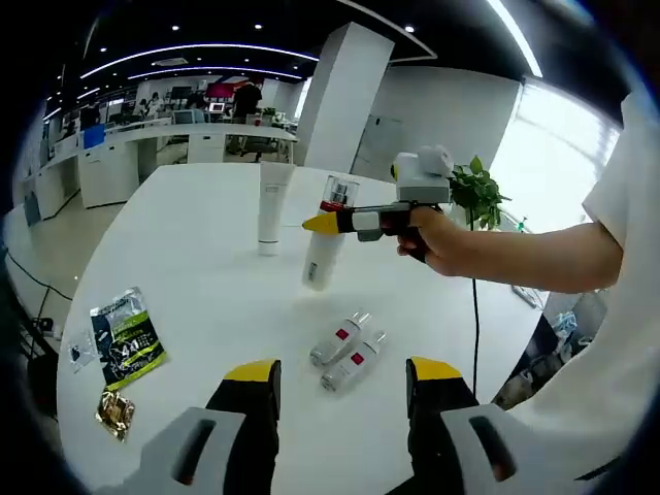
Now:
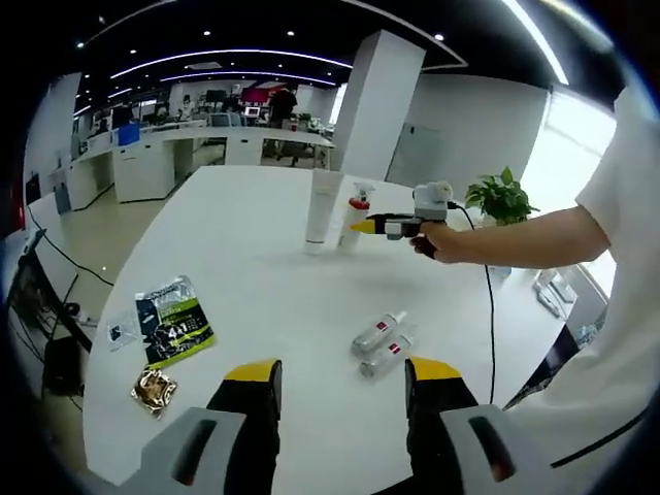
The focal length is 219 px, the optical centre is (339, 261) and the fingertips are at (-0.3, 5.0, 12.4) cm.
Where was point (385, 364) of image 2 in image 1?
[347, 377]
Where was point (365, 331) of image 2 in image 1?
[323, 340]
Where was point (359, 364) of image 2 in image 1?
[319, 377]
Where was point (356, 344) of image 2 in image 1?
[314, 356]
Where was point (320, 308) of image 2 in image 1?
[273, 317]
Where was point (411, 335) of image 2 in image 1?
[376, 342]
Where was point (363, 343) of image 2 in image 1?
[321, 355]
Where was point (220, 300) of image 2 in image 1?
[171, 311]
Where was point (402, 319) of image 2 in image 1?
[365, 324]
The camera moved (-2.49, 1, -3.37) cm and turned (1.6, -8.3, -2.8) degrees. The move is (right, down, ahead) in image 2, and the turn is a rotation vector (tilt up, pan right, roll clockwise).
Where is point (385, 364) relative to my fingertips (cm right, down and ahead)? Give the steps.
Match in image 1: (347, 377)
Lens distortion: small
With the camera's turn undone = (347, 377) rotated by (-1.6, 8.3, 2.8) degrees = (373, 388)
Parallax in y = 388 - 364 = 24 px
Pixels from centre = 388 - 261 = 127 px
Depth = (focal length * move down - pixels from centre * move ahead) / parallax = (219 * 1 - 127 * (-3.37)) / 24 = (219 - (-427.99)) / 24 = 646.99 / 24 = 27.0 cm
Right of the camera: about 6.2 cm
Down from the camera: about 14.0 cm
From the fingertips = (right, down, depth) - fingertips = (6.2, 14.0, 27.0) - (-0.3, 5.0, 12.4) = (6.5, 9.0, 14.6) cm
Is that point where the fingertips would close? no
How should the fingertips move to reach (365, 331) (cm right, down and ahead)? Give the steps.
Match in image 1: (323, 340)
Lens distortion: small
With the camera's turn undone = (323, 340) rotated by (-1.6, 8.3, 2.8) degrees = (351, 347)
Parallax in y = 347 - 331 = 16 px
Pixels from centre = 347 - 261 = 86 px
Depth = (focal length * move down - pixels from centre * move ahead) / parallax = (219 * 1 - 86 * (-3.37)) / 16 = (219 - (-289.82)) / 16 = 508.82 / 16 = 31.8 cm
Right of the camera: about 3.9 cm
Down from the camera: about 10.5 cm
From the fingertips = (right, down, depth) - fingertips = (3.9, 10.5, 31.8) - (-0.3, 5.0, 12.4) = (4.2, 5.5, 19.4) cm
Is that point where the fingertips would close? no
